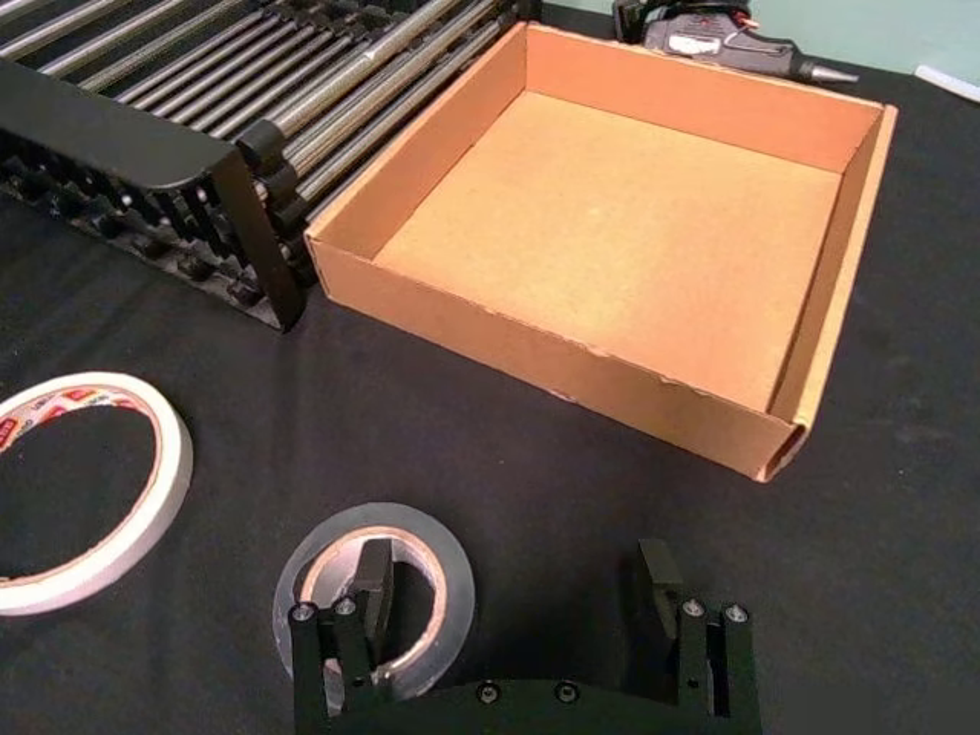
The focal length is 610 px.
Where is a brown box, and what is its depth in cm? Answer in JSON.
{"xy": [536, 345], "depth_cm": 22.2}
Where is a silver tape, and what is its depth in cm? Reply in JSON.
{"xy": [455, 559], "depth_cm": 19.0}
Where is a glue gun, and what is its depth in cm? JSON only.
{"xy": [720, 37], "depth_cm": 34.7}
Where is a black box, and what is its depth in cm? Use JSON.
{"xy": [140, 146], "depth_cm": 20.2}
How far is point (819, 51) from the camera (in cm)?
37.9
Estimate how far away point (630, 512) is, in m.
0.212
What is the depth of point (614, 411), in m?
0.229
